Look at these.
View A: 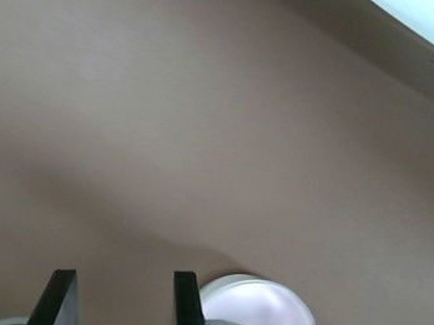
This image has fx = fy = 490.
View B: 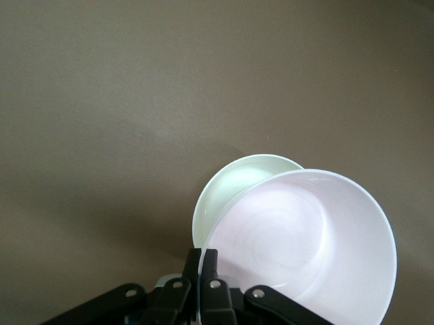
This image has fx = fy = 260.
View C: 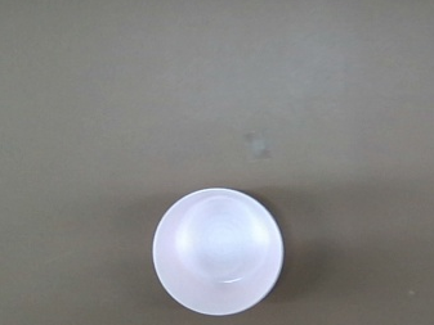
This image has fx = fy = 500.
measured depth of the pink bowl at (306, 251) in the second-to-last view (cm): 18.7
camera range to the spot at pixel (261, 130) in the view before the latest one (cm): 25.9
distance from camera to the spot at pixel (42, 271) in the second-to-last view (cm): 22.6
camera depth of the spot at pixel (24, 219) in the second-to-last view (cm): 22.2
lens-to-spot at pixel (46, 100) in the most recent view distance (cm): 51.2
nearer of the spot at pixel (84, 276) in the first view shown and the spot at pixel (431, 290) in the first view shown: spot at pixel (84, 276) in the first view shown
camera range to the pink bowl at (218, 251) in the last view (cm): 50.5
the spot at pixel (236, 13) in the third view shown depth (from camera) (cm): 48.3
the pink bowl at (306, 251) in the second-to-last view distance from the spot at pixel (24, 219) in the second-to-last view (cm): 23.1
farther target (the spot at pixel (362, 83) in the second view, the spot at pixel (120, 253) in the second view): spot at pixel (362, 83) in the second view
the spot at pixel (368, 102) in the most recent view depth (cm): 47.7
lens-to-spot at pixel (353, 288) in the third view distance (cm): 49.6
